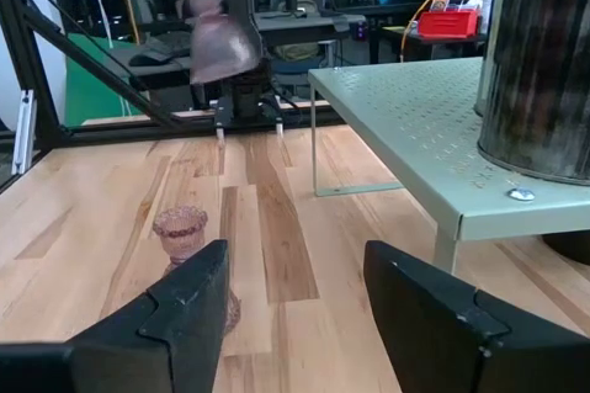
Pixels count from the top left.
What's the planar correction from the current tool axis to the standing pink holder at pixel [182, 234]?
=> 0.067 m left, 0.069 m down
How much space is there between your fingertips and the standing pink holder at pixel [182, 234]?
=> 0.178 m
